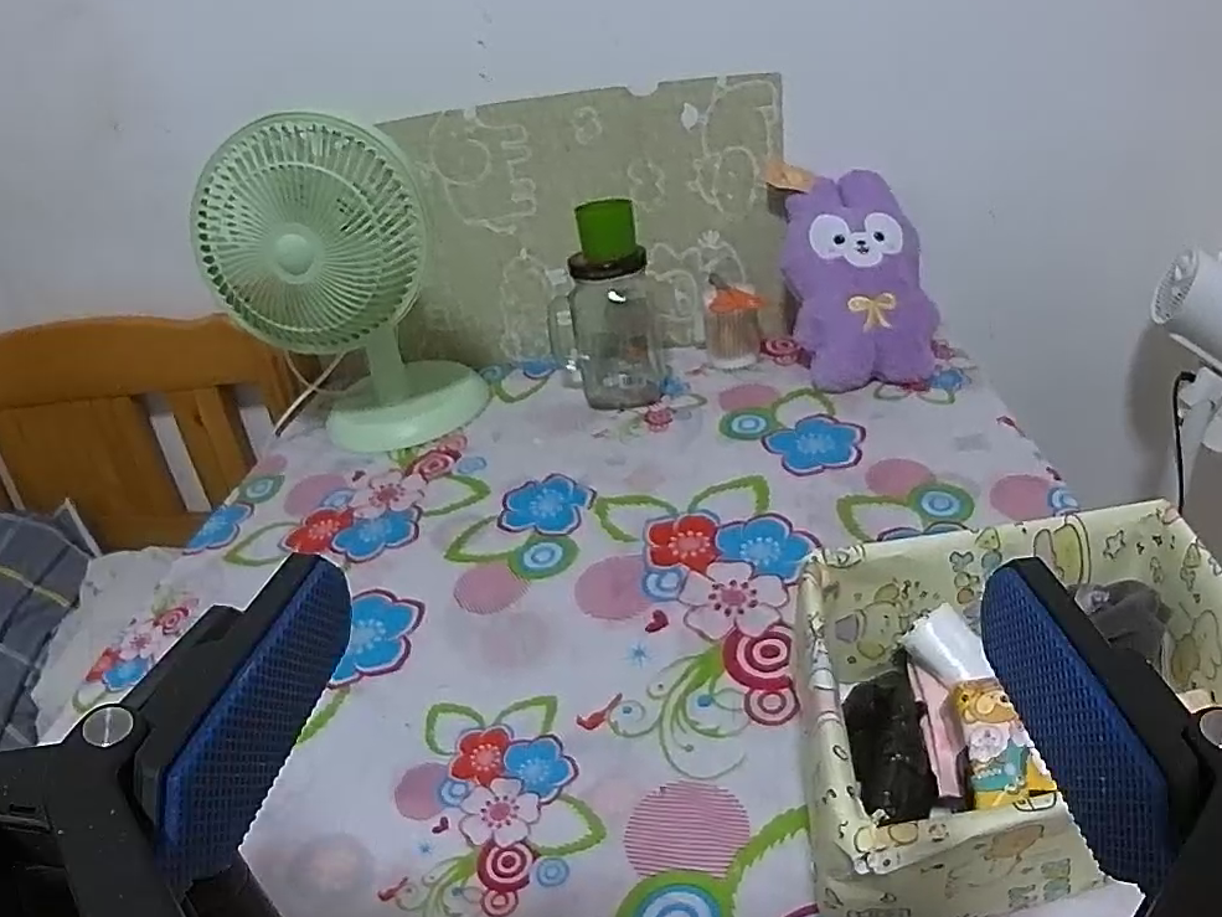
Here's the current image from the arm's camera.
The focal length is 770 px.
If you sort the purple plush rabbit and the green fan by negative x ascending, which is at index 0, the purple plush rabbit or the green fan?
the purple plush rabbit
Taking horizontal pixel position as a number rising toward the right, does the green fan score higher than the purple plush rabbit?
no
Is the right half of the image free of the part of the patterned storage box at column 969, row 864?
no
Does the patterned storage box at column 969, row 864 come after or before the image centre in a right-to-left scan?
before
